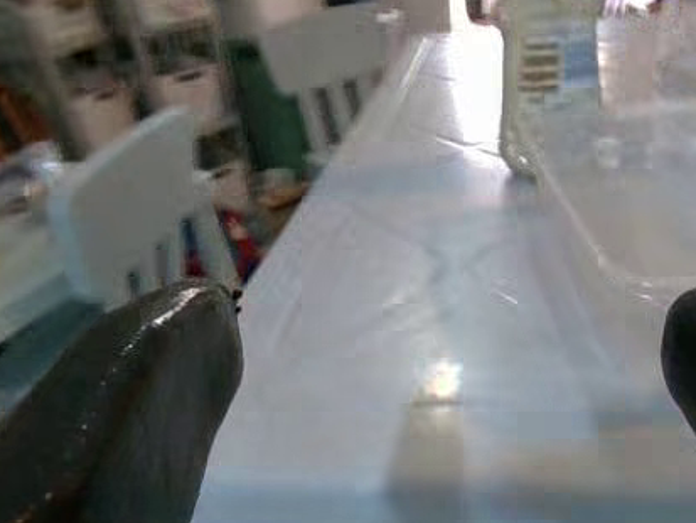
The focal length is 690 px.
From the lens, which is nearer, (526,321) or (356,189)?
(526,321)

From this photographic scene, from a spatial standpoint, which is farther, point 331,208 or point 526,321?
point 331,208

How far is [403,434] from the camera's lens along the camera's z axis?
22.3 cm

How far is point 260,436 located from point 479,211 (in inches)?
7.42

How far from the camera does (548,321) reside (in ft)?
0.87

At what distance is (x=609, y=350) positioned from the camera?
243 mm

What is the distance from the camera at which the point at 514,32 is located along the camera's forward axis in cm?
35.7

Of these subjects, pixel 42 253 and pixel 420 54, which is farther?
pixel 42 253

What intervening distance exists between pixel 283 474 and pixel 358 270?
13.1cm

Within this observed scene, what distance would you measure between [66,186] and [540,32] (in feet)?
2.25

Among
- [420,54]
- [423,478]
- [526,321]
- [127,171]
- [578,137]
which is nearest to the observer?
[423,478]

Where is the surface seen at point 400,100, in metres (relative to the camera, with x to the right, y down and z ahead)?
(0.047, -0.142, 0.607)

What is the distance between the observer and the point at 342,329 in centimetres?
28.3

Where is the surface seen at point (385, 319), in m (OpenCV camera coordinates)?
(0.016, 0.024, 0.285)

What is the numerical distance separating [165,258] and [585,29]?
2.967 feet

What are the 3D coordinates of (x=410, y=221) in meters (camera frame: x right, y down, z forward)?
(0.034, -0.021, 0.369)

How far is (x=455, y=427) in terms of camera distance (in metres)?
0.22

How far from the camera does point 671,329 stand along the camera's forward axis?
9.5 cm

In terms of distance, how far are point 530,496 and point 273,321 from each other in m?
0.14

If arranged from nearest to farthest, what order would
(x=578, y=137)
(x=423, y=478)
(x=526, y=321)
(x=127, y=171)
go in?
1. (x=423, y=478)
2. (x=526, y=321)
3. (x=578, y=137)
4. (x=127, y=171)

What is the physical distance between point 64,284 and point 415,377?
2.990ft

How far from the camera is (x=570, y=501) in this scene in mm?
189

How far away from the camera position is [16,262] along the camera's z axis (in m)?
1.08
